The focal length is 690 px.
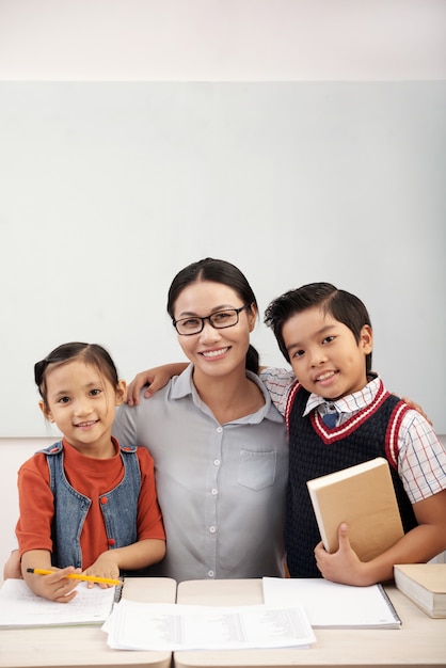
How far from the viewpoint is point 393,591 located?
1.29 metres

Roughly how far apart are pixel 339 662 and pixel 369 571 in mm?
311

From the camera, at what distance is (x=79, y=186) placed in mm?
3088

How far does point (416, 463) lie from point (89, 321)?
2008 mm

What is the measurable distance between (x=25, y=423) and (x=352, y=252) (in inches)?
65.3

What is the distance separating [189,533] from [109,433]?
12.2 inches

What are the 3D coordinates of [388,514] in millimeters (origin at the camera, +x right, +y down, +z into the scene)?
(321, 350, 1336)

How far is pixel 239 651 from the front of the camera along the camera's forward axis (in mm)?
1049

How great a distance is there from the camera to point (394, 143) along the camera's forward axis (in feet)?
10.2

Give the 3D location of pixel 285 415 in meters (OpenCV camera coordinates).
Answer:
(0.15, 0.20, 1.68)

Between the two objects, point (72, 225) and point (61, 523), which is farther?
point (72, 225)

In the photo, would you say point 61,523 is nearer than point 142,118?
Yes

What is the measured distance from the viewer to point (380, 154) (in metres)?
3.11

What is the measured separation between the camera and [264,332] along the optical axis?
10.1ft

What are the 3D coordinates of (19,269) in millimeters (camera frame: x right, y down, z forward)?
(-907, -288, 3078)

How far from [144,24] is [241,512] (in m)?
2.33

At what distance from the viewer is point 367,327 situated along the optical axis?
5.25 feet

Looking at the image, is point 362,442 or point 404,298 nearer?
point 362,442

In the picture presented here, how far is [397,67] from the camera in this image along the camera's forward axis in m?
3.13

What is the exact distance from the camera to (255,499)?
165 cm

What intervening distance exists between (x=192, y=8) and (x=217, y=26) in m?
0.13
